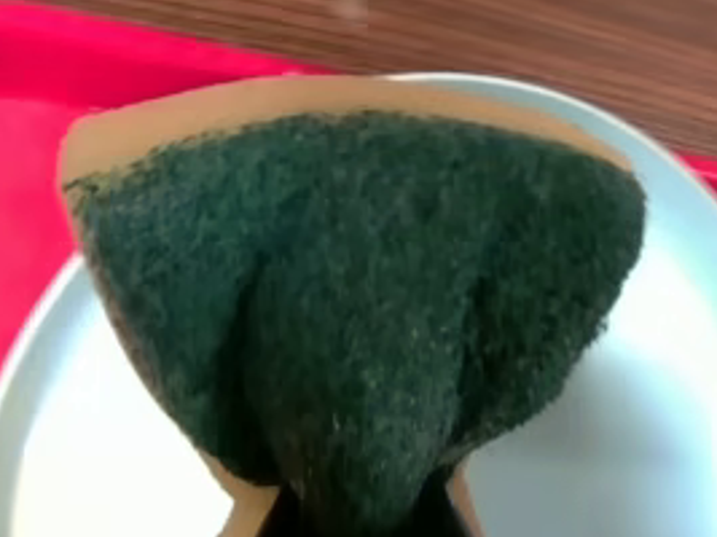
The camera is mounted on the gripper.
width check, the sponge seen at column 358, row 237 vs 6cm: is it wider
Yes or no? no
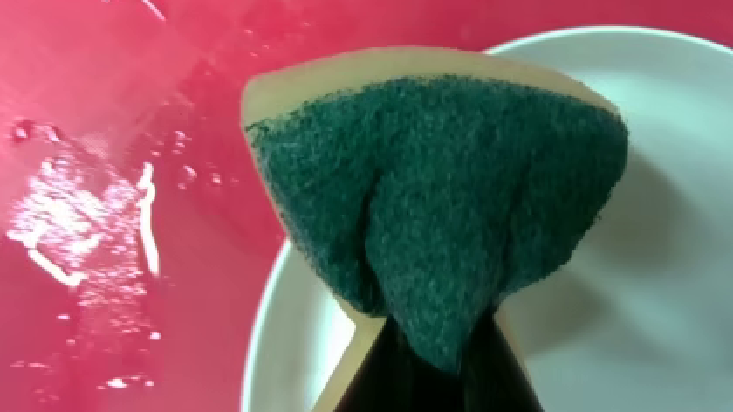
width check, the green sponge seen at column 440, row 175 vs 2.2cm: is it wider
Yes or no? yes
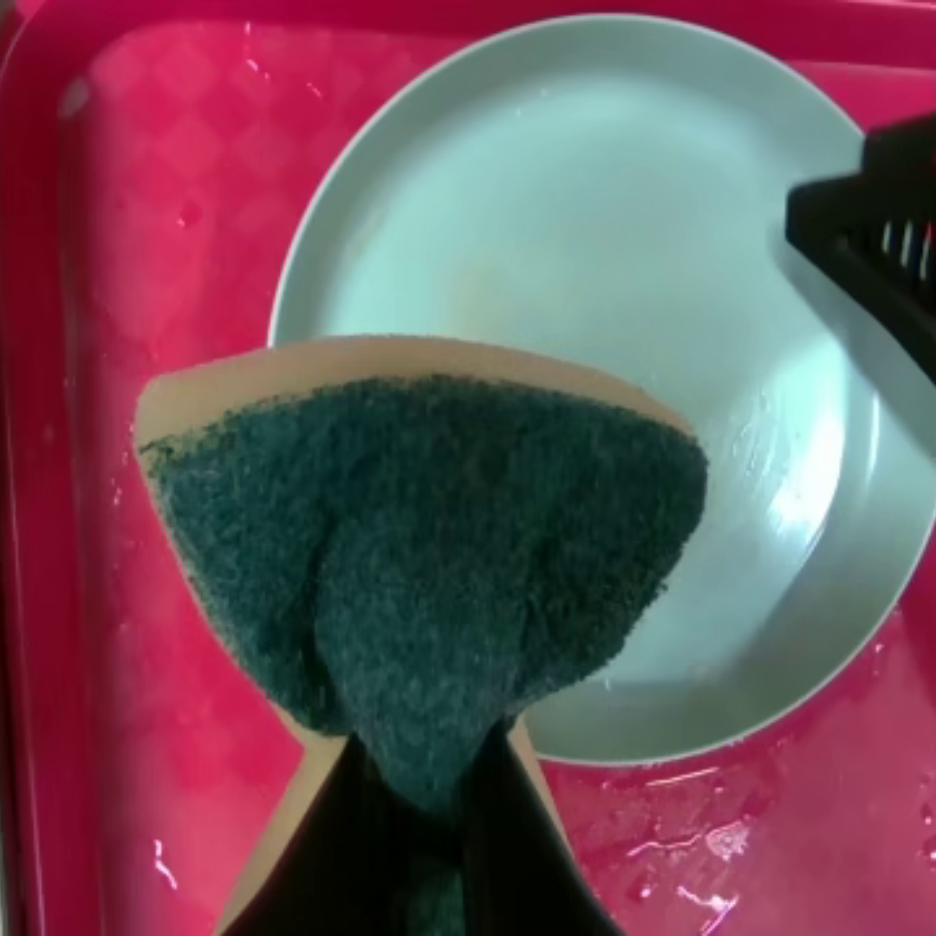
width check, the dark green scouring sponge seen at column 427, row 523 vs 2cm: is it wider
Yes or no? yes
